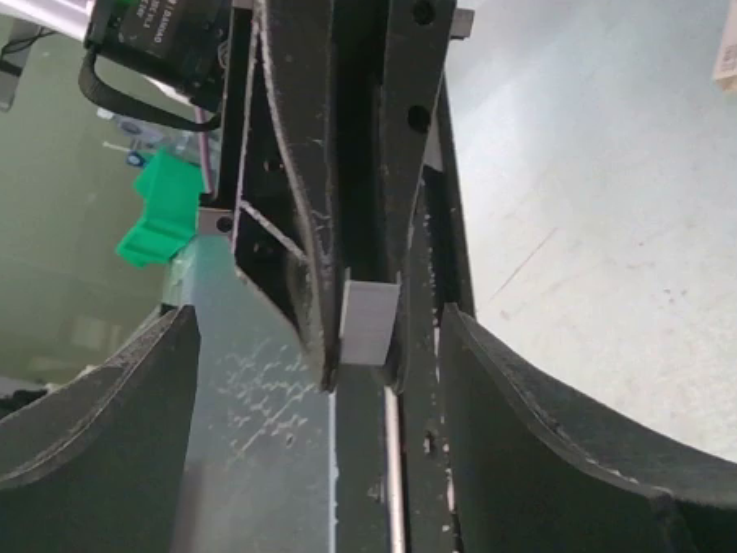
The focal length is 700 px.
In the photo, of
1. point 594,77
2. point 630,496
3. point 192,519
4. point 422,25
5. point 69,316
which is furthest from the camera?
point 69,316

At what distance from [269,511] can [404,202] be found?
455 millimetres

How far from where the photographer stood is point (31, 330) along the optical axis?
1895 mm

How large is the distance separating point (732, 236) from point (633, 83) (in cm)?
11.8

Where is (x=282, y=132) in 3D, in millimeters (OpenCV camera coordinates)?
(-25, -41, 196)

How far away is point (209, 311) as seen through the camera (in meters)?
0.849

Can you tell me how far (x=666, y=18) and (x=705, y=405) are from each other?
0.706ft

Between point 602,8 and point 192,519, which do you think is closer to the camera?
point 602,8

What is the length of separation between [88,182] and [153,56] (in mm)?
1602

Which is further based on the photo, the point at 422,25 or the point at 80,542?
the point at 422,25

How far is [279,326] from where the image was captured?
67.8cm

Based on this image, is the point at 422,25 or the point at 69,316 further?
the point at 69,316

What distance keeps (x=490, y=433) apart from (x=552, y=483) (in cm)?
2.7

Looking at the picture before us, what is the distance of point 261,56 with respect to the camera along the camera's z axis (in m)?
0.216

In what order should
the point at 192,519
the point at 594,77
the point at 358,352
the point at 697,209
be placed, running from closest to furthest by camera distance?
1. the point at 358,352
2. the point at 697,209
3. the point at 594,77
4. the point at 192,519

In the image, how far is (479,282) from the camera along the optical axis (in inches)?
18.16

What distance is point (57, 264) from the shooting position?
182.0cm

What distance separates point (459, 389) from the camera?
0.420 ft

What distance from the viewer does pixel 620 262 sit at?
373 mm

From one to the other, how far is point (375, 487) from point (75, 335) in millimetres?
1681

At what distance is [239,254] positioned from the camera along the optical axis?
230 millimetres

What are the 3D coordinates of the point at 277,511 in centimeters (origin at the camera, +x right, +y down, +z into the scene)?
(-7.5, 19.0, 57.6)

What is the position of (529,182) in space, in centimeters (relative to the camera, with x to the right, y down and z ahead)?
(10.1, -6.0, 44.9)
